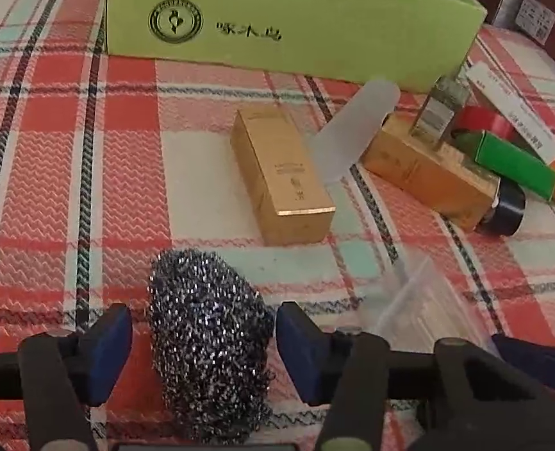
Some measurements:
Question: Which has the lower depth value, the point at (419,11) or the steel-wool scrubber @ (209,327)?
Answer: the steel-wool scrubber @ (209,327)

Question: please estimate depth for the point at (364,208)
Answer: 262 millimeters

Question: Estimate depth: the point at (539,173).
Answer: 266 millimeters

Question: How distant is the point at (281,67) from the point at (372,260)?
Answer: 167 millimeters

